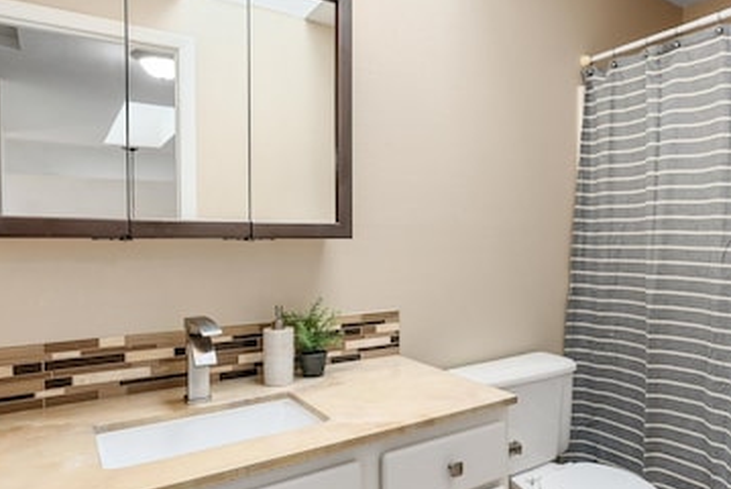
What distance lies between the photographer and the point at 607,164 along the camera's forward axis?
2.09 m

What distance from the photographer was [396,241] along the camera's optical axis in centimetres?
181

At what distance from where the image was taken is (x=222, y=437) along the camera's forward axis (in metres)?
1.35

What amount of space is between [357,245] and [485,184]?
0.57 m

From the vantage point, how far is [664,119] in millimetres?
1855

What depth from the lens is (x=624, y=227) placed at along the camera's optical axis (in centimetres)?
201

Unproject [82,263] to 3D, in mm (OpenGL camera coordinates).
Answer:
(-657, -49, -1441)

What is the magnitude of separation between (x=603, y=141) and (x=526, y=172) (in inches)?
14.9

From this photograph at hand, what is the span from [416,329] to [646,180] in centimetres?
107

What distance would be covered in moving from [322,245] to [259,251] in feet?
0.62

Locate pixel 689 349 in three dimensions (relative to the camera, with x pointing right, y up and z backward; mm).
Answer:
(1184, -385, -1756)

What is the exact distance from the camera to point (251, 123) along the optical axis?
1.57m

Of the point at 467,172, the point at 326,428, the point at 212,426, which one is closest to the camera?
the point at 326,428

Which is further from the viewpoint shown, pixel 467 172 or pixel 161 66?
pixel 467 172

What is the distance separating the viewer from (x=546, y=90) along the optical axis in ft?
6.92

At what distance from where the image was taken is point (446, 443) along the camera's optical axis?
1.22m

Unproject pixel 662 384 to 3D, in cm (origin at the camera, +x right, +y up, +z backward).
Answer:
(113, -53, -184)

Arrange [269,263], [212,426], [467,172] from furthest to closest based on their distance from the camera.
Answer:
[467,172], [269,263], [212,426]

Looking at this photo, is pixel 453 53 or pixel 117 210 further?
pixel 453 53

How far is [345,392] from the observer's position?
1420 mm

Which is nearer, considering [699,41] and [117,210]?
[117,210]

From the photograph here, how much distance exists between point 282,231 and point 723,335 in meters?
1.49

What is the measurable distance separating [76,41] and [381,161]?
83 cm
